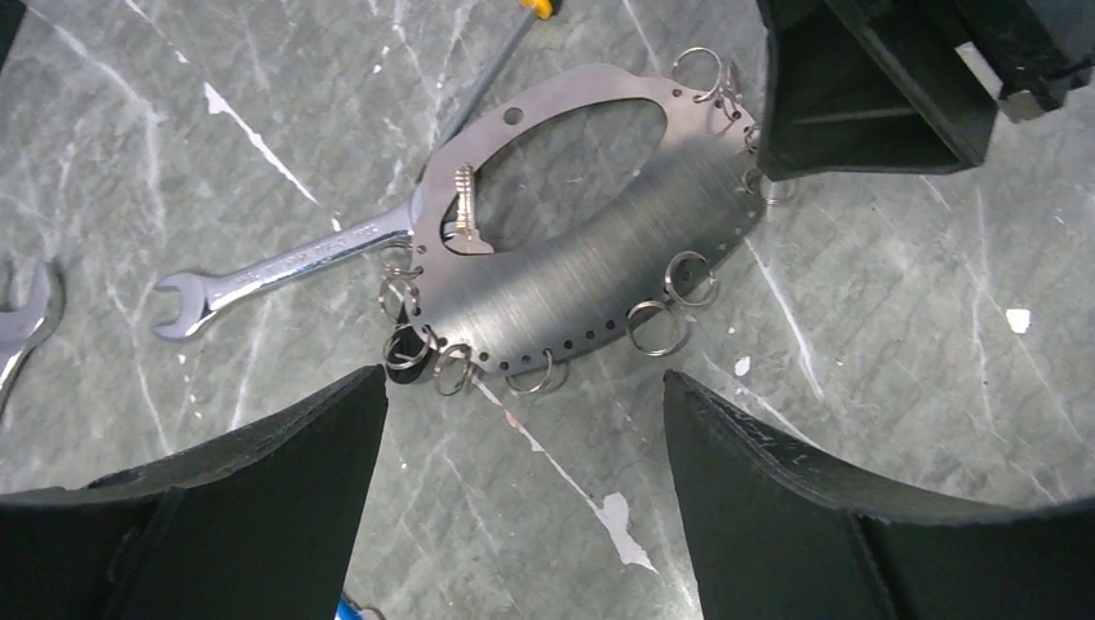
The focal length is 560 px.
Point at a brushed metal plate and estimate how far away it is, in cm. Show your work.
Position in the image: (526, 300)
Endpoints: (415, 327), (715, 105)
Span in the image = √((715 − 415)² + (327 − 105)²) = 373 px
True span ≈ 16.6 cm
Depth = focal length × true span / span in the image = 560 × 16.6 / 373 = 24.9 cm
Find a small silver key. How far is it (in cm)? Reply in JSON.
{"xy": [465, 244], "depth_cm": 25.1}
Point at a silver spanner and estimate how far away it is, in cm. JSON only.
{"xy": [29, 323], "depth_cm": 28.1}
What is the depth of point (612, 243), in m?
0.244
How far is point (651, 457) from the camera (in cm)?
23.0
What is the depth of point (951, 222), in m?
0.226
